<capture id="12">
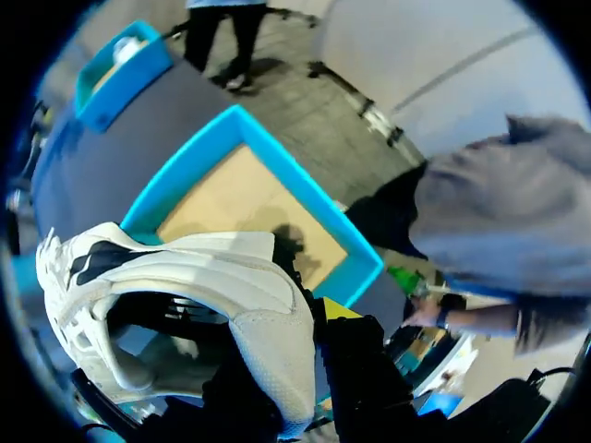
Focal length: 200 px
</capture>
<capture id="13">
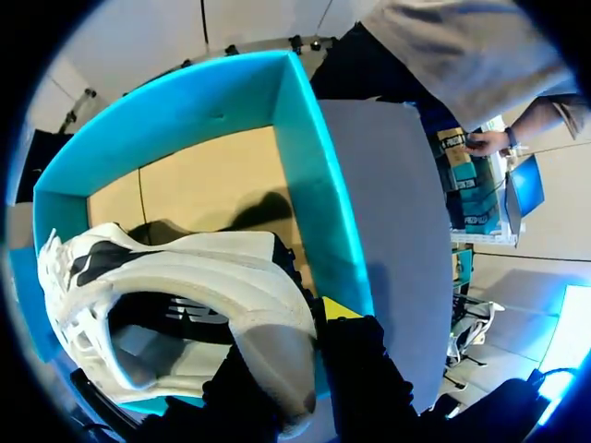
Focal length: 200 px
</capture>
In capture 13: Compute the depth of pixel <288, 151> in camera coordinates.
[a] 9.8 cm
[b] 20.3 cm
b
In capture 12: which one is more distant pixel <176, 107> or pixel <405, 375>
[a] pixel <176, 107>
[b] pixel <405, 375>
b
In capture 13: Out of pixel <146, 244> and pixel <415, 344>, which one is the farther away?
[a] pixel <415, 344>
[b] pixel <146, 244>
a
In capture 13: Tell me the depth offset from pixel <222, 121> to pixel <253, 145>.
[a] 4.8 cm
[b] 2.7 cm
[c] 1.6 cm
a
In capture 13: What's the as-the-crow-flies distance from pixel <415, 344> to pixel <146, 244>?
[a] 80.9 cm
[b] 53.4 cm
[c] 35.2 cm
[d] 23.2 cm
b
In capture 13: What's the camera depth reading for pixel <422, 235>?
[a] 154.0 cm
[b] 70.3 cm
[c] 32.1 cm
c
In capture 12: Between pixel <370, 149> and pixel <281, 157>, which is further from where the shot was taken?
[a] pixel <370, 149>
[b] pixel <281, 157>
a
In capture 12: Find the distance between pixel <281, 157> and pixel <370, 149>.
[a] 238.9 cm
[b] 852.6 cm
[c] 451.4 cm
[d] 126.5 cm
d
